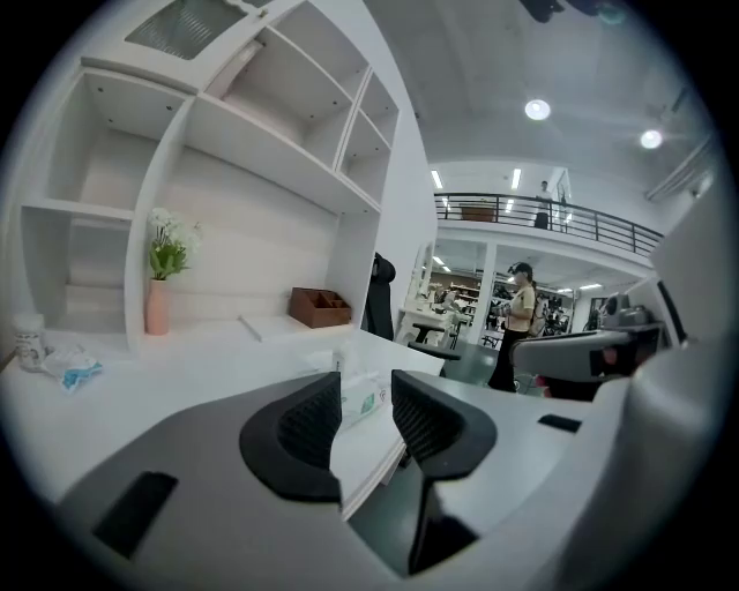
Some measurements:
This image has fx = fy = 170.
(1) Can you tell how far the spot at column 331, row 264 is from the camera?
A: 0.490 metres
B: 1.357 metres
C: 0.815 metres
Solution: C
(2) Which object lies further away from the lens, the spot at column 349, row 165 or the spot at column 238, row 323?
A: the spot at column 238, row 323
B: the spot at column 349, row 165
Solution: B
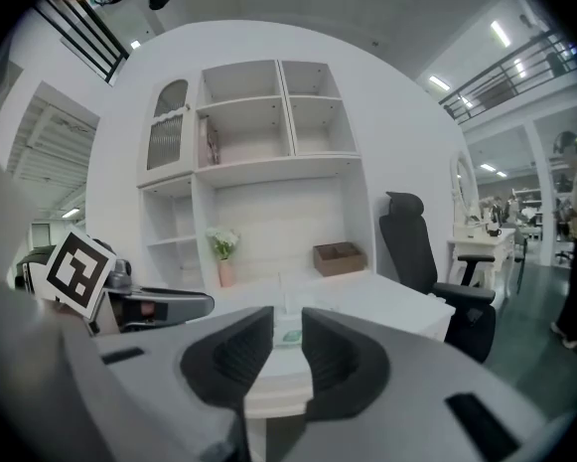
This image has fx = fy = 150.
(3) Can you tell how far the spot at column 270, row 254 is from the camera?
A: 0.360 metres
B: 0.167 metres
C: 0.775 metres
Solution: C
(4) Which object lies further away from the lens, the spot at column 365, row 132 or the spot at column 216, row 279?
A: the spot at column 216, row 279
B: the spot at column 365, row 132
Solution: B
